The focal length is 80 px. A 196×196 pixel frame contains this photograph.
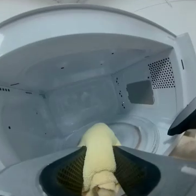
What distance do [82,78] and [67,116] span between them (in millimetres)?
158

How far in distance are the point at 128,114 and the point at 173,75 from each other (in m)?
0.209

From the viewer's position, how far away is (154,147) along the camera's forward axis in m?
0.127

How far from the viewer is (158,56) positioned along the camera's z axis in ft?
0.501

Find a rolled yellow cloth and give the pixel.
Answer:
(98, 157)

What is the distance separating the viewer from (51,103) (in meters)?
0.280

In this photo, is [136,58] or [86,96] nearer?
[136,58]

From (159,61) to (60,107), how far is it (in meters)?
0.339

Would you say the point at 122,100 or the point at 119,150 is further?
the point at 122,100

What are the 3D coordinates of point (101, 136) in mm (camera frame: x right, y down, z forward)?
(5, 47, 95)

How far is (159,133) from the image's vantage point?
15.3 cm

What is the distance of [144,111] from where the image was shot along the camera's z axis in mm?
238

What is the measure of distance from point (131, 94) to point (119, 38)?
0.226 metres

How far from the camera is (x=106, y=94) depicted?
364mm

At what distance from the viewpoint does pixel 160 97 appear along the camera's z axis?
0.587ft

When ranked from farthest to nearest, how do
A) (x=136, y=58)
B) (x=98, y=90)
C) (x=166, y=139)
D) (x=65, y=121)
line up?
(x=98, y=90) → (x=65, y=121) → (x=136, y=58) → (x=166, y=139)

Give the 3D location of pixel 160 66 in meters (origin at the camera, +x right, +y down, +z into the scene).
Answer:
(0.143, -0.076, 0.160)

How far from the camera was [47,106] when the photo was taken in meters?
0.263
